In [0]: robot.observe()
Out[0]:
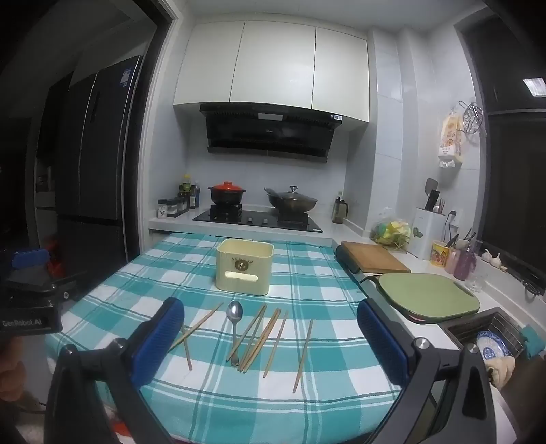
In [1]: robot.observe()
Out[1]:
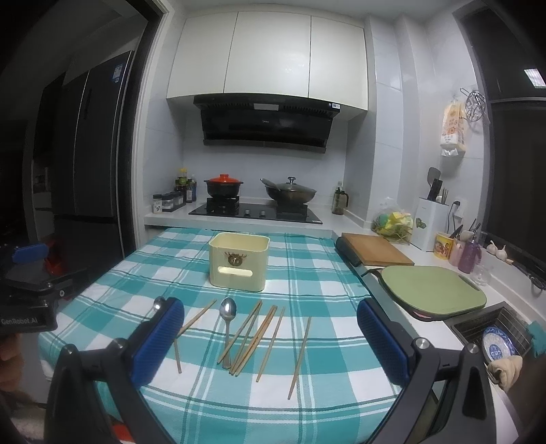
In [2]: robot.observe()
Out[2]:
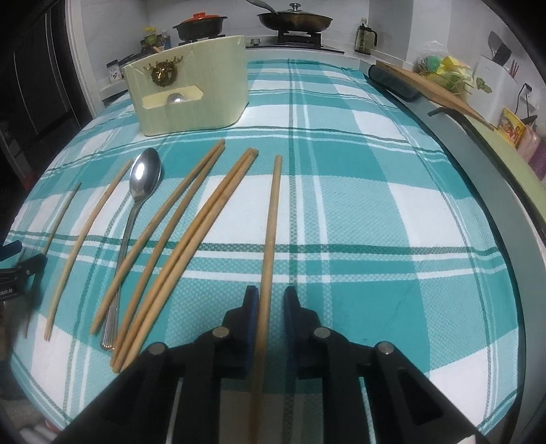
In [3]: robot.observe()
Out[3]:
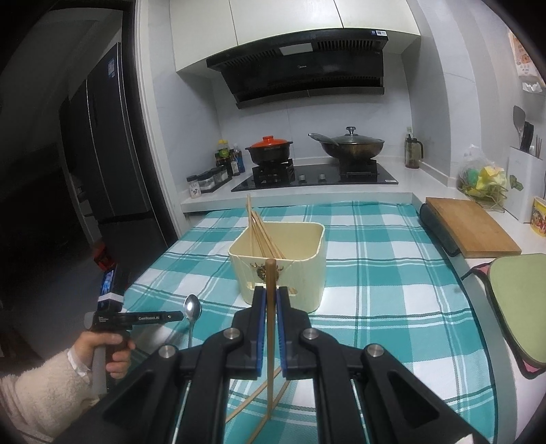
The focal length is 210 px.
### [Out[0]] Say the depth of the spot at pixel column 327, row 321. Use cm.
50.0

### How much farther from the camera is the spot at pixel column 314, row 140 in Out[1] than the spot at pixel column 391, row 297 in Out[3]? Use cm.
98.5

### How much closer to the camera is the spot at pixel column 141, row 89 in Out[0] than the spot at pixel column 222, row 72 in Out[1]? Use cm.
17.6

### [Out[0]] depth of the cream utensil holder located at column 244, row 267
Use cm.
57.5

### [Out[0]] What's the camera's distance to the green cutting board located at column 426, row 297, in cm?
48.0

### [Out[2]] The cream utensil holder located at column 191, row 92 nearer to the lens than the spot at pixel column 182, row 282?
No

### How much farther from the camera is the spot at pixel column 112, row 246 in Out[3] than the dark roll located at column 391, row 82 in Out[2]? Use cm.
101.7

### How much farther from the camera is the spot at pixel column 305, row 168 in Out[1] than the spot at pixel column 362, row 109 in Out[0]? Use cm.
44.4

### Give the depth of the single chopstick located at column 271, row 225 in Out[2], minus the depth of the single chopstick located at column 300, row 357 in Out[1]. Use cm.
-19.8

